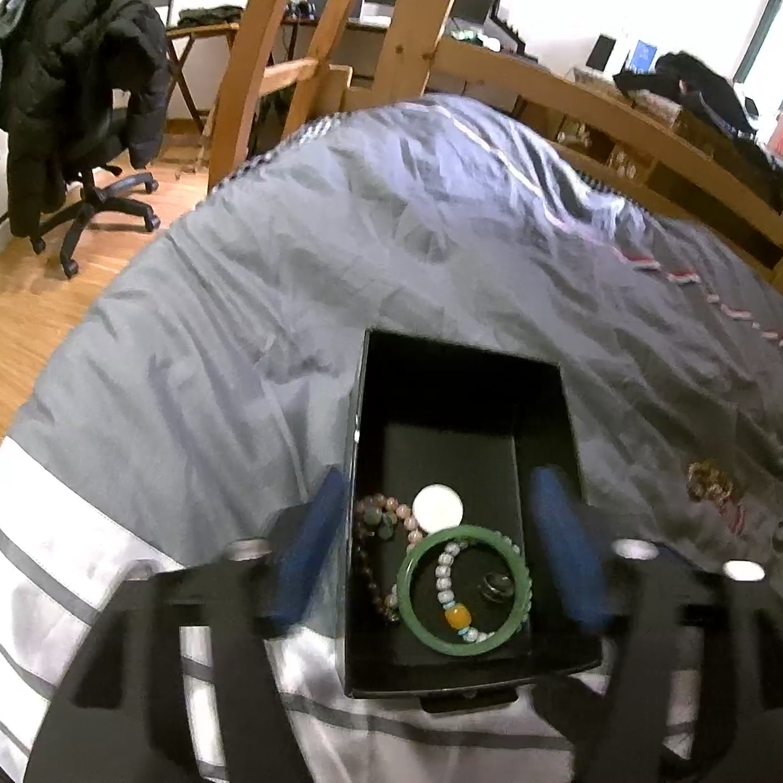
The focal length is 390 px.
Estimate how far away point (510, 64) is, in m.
0.535
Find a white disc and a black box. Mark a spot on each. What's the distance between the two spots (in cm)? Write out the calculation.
White disc: at (435, 506), depth ≈ 22.3 cm
Black box: at (467, 419), depth ≈ 26.2 cm
Difference across the image ≈ 5.2 cm
Depth difference = 26.2 - 22.3 = 3.9 cm
Straight-line distance = √(difference across the image² + depth difference²) = √(5.2² + 3.9²) = 6.5 cm
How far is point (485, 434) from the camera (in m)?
0.264
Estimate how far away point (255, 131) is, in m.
1.454
